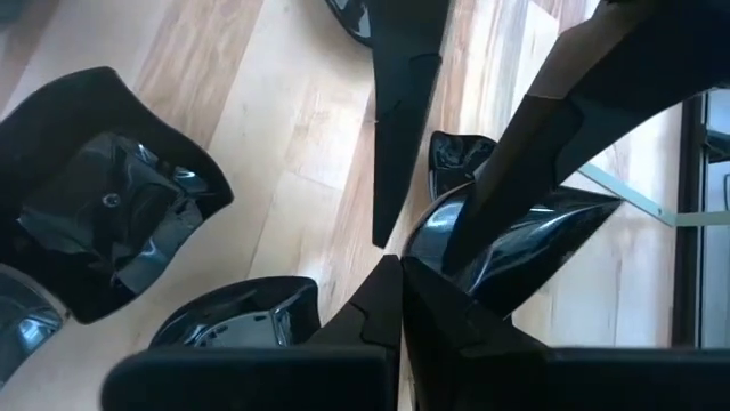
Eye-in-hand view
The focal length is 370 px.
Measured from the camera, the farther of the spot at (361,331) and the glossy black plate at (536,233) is the glossy black plate at (536,233).
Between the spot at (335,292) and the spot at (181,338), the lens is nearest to the spot at (181,338).
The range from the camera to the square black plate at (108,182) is 18.8 cm.
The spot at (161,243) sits 18.2 cm from the camera.
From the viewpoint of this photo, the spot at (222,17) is 22.9 cm away.
